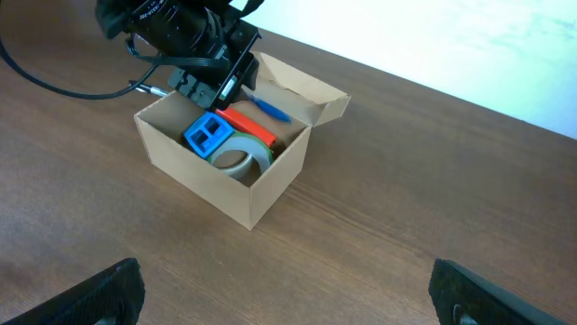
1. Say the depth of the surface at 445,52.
61.9 cm
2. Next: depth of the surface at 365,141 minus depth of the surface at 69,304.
48.7 cm
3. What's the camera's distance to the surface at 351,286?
38.3 cm
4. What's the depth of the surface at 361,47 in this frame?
68.7 cm
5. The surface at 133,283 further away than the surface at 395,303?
nope
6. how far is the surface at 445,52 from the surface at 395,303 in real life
50.8 cm
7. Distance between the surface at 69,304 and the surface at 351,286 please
36.6 cm
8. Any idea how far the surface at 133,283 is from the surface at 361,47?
70.1 cm
